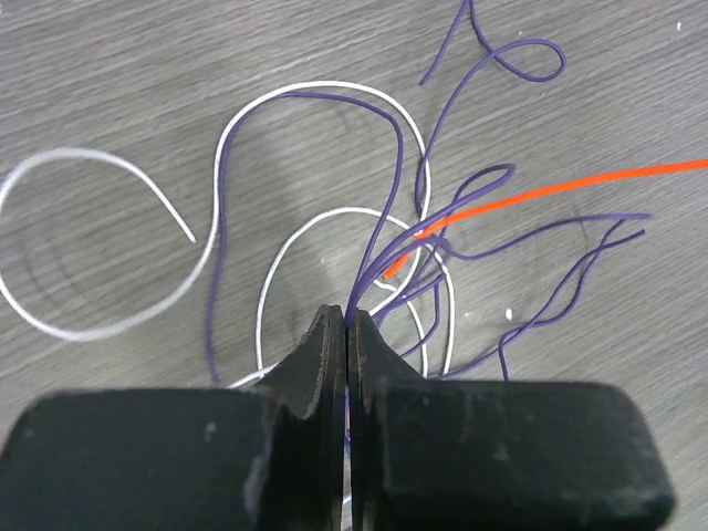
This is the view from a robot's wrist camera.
Question: Point [384, 239] — depth? Answer in a sentence.
Answer: Relative to the camera, point [384, 239] sits at a depth of 19.4 centimeters.

Question: What's the range from the camera to point [490, 131]? Answer in a sentence.
Answer: The distance from the camera to point [490, 131] is 20.1 centimeters.

Question: How much further from the camera does point [660, 49] appear to be than point [66, 146]? Answer in a sentence.
Answer: The additional distance from the camera to point [660, 49], beyond point [66, 146], is 5.7 centimeters.

Question: Tell me whether point [128, 120] is closer to the camera than point [461, 215]. (yes/no)
Answer: yes

Question: What is the distance between the camera and point [1, 333]? Answer in a sentence.
Answer: Point [1, 333] appears at a camera distance of 16.3 centimeters.

Question: Checking: how far is point [490, 131] from point [461, 215]? Answer in a sentence.
Answer: The actual distance between point [490, 131] and point [461, 215] is close to 4.2 centimeters.

